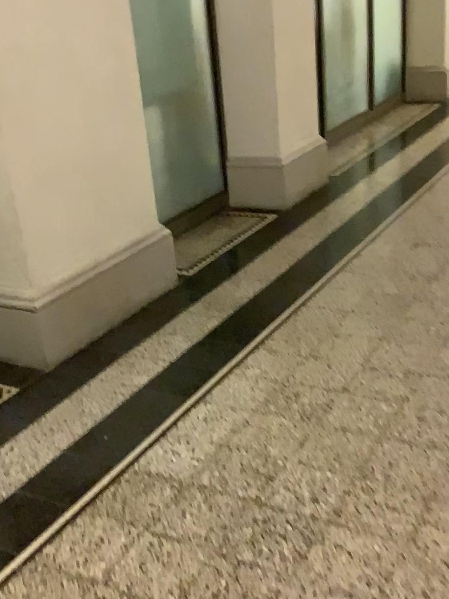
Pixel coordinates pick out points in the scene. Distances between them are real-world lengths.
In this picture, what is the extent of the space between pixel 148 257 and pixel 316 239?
89 cm

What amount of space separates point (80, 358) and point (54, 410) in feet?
1.24

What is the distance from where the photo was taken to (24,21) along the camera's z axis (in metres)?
2.67

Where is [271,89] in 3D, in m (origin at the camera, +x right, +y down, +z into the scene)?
(0.26, -1.16, 4.41)

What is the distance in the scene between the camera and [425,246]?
358 centimetres

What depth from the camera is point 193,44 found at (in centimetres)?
428

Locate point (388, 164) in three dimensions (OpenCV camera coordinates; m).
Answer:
(1.01, -0.84, 4.95)

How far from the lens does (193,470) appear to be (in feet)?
7.11

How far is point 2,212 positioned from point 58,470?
98cm

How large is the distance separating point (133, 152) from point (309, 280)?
0.90 metres

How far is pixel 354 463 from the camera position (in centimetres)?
214

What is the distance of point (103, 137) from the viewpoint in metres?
3.09

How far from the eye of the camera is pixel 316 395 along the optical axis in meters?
2.48

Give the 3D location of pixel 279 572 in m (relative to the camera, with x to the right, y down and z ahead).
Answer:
(0.12, 0.61, 1.78)

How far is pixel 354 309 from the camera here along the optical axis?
3027 mm

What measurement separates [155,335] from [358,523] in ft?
4.22

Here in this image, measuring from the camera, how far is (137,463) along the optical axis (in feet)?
7.28
